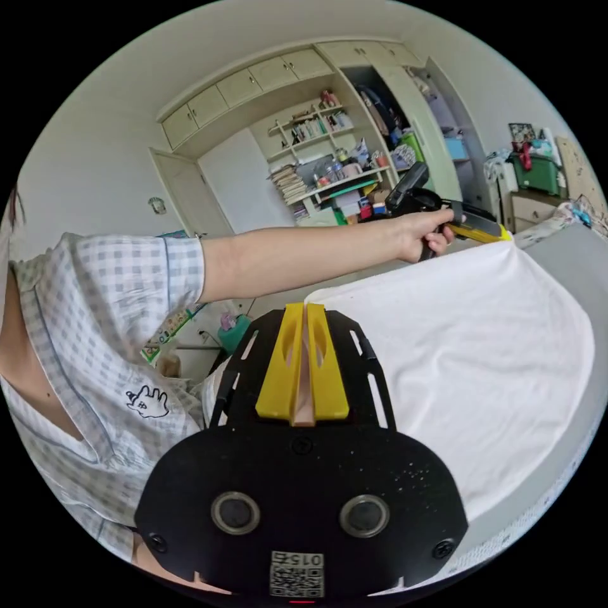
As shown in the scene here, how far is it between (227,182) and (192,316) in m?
2.293

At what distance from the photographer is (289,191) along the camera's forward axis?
79.20 inches

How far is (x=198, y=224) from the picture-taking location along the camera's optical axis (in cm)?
199.7

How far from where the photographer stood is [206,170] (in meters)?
2.284

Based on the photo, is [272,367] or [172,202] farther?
[172,202]

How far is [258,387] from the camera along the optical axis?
0.066m

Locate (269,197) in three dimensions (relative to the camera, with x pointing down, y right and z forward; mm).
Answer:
(-1757, -560, 2547)

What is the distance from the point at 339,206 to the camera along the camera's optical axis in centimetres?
229.0

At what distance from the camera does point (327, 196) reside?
2.054 meters

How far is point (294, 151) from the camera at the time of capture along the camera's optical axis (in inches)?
81.92

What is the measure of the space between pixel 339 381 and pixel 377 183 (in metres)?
2.882

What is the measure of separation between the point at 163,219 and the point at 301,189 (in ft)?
5.548

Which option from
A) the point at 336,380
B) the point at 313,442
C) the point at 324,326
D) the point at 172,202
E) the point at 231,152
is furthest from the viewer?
the point at 231,152

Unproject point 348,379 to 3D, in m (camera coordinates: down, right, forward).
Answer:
(0.030, 0.018, 0.069)

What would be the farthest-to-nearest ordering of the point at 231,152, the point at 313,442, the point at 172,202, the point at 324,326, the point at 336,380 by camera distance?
1. the point at 231,152
2. the point at 172,202
3. the point at 324,326
4. the point at 336,380
5. the point at 313,442

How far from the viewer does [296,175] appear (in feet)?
6.231

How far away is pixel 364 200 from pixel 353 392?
2.877 metres

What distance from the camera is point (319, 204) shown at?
222.0 centimetres

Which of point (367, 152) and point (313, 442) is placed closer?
point (313, 442)

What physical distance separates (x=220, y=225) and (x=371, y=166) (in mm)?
2404

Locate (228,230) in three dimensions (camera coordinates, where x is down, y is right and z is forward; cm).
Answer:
(-129.5, -128.0, 271.5)

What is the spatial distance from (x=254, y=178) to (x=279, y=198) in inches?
21.72

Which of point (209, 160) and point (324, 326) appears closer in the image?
point (324, 326)
